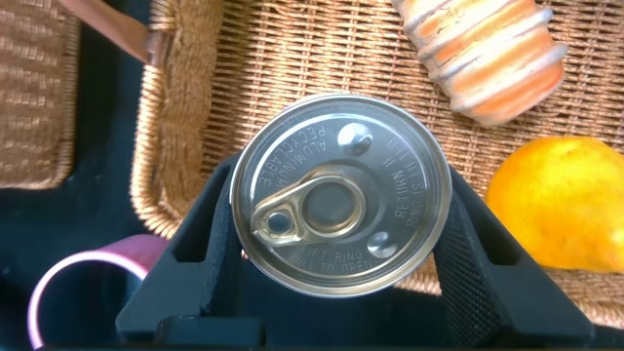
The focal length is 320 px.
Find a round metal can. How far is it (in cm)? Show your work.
Position in the image: (341, 191)
Edges: (235, 170), (443, 222)
Span in the image = √((443 − 235)² + (222 − 170)²) = 214 px
True span ≈ 6.8 cm
Distance from the camera = focal length × true span / span in the image = 320 × 6.8 / 214 = 10.2 cm
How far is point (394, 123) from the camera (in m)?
0.096
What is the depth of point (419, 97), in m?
0.205
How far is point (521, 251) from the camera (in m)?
0.087
